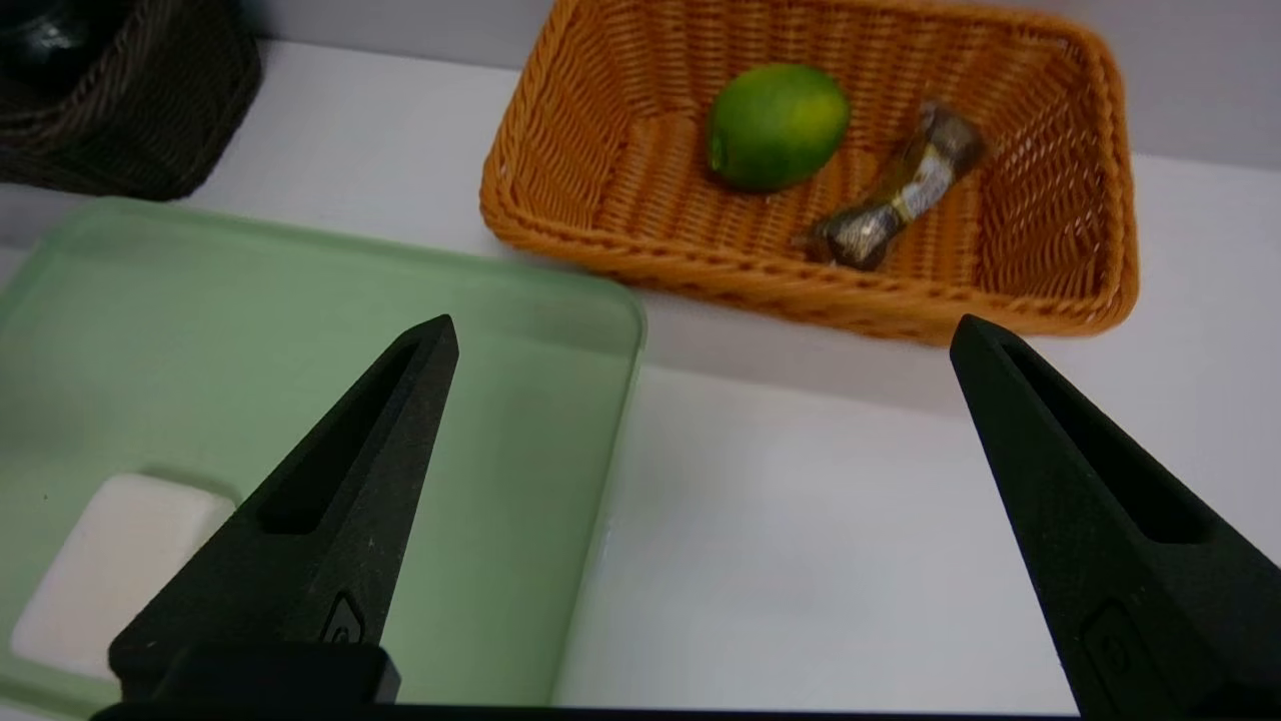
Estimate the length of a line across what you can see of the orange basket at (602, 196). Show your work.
Actual size ≈ 29.7 cm
Opposite edges: (495, 139), (1132, 188)
Size in the image = √((1132 - 495)² + (188 - 139)²) = 639 px
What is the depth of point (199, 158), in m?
0.417
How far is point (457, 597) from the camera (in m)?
0.309
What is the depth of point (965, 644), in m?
0.295
